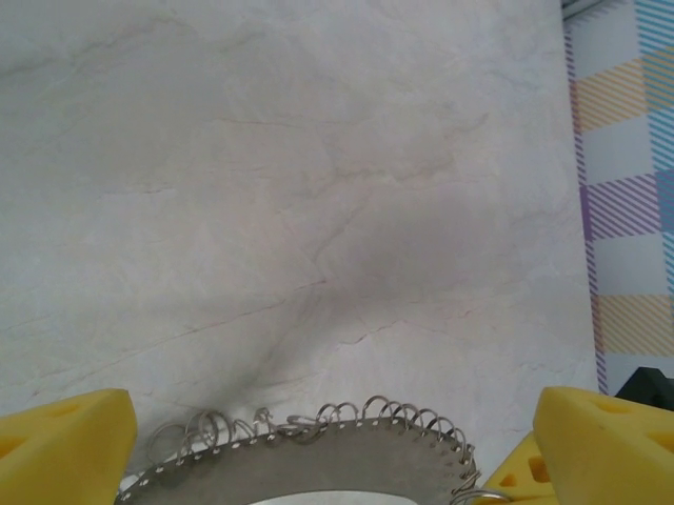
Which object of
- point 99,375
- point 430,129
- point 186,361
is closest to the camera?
point 99,375

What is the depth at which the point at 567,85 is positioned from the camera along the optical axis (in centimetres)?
60.9

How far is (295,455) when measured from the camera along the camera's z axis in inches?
9.60

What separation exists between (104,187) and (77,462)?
168 millimetres

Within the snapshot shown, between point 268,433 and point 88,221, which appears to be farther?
point 268,433

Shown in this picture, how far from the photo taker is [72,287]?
7.75 inches

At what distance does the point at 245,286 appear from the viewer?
0.254 metres

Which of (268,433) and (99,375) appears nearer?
(99,375)

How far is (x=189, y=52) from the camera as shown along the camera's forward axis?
246mm

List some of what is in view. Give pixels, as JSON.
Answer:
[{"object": "keyring", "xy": [317, 467]}]

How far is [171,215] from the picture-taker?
230 millimetres

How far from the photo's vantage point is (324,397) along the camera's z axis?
282mm

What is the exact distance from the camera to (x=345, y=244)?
30.8 cm

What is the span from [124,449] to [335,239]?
223mm

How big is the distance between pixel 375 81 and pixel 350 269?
0.535ft

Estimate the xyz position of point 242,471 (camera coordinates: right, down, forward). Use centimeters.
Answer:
(-5.0, 12.3, 23.2)

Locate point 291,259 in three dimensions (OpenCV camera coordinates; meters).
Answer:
(-0.027, 0.004, 0.276)

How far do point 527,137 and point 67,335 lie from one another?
1.703 ft
